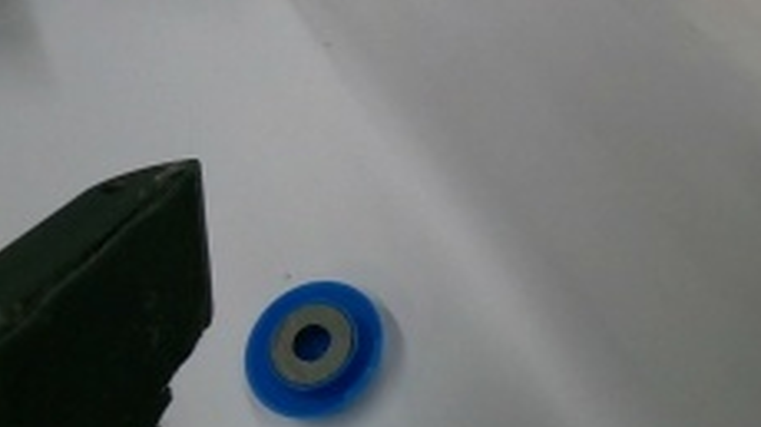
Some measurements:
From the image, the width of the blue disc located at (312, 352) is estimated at 1 in.
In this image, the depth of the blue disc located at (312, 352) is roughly 6 in.
